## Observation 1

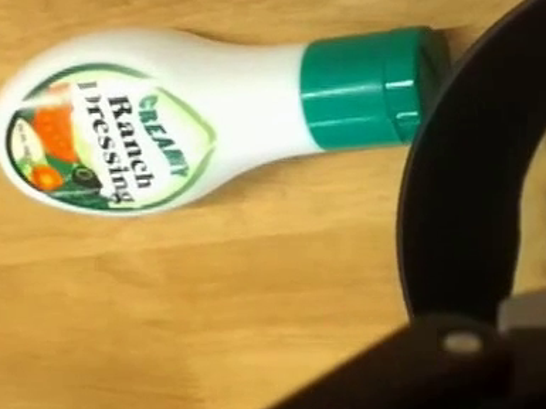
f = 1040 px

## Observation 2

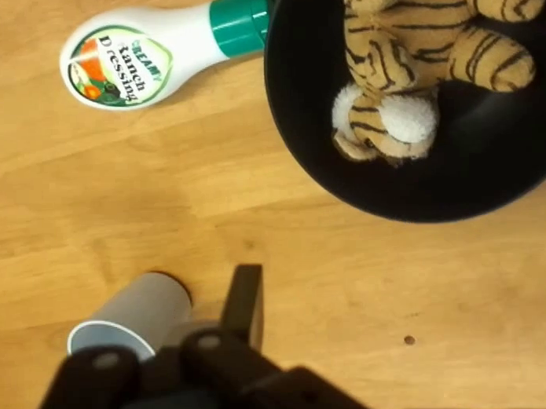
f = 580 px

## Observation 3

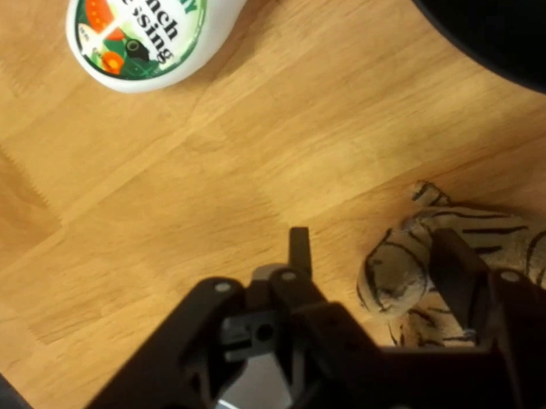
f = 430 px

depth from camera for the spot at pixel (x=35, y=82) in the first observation 34.5 cm
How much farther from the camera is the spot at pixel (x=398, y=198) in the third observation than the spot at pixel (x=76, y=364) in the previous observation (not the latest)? 11.5 cm
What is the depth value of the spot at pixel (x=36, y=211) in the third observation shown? 32.6 cm
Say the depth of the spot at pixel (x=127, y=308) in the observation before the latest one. 44.6 cm
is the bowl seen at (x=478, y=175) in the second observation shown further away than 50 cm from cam no
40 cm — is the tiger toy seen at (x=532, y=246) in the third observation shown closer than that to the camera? yes
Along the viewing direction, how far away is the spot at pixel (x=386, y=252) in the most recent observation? 18.4 cm
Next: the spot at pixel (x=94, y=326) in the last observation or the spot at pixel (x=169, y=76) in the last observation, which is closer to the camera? the spot at pixel (x=169, y=76) in the last observation
